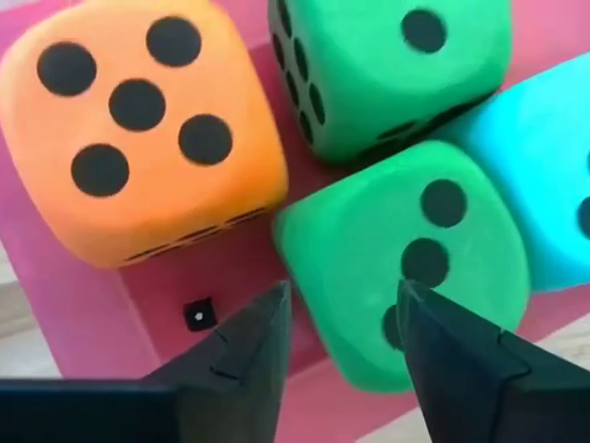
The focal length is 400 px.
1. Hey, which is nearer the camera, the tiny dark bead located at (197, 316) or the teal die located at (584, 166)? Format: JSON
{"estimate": "teal die"}
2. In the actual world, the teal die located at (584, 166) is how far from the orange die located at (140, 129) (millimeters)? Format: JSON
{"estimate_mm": 154}
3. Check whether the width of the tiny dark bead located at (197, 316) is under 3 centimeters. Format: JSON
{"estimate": true}
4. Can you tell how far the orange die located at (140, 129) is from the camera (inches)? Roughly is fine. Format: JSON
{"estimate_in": 5}
